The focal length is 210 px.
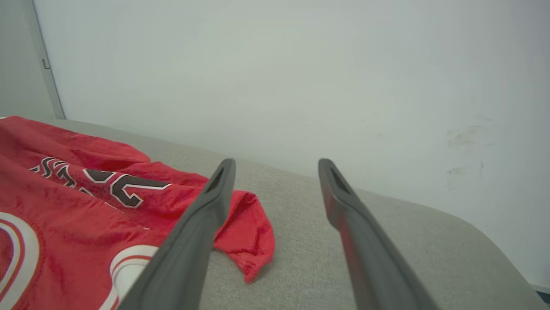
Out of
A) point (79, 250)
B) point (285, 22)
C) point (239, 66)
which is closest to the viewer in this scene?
point (79, 250)

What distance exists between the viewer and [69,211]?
0.229 meters

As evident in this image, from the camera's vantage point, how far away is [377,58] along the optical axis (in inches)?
19.35

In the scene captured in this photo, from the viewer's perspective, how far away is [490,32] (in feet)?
1.368

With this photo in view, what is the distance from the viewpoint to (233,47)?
567mm

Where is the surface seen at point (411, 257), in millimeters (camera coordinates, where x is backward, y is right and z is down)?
(-287, 192, 144)

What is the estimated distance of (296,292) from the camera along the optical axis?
0.220 metres

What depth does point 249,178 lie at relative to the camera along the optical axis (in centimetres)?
40.1

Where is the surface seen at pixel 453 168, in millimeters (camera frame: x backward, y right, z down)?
(-537, 469, 38)

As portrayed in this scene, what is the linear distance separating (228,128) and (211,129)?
0.063 m

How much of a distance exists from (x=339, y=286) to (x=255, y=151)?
0.483m

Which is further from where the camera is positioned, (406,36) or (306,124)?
(306,124)

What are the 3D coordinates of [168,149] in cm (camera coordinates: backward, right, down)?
(-47.0, -23.7, -0.9)

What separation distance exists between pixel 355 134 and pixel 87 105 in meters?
0.995

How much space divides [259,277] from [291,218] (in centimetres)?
10.5

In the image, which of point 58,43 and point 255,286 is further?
point 58,43

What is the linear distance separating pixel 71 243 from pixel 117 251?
5.8cm

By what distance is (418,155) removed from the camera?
1.802ft

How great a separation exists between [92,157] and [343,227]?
0.355 metres

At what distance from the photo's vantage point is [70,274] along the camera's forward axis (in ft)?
0.624

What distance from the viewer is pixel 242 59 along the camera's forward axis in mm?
572

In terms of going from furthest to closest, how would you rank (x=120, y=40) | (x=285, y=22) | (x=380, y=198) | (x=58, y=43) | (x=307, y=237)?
(x=58, y=43) > (x=120, y=40) > (x=285, y=22) > (x=380, y=198) > (x=307, y=237)

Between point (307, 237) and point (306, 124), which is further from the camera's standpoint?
point (306, 124)
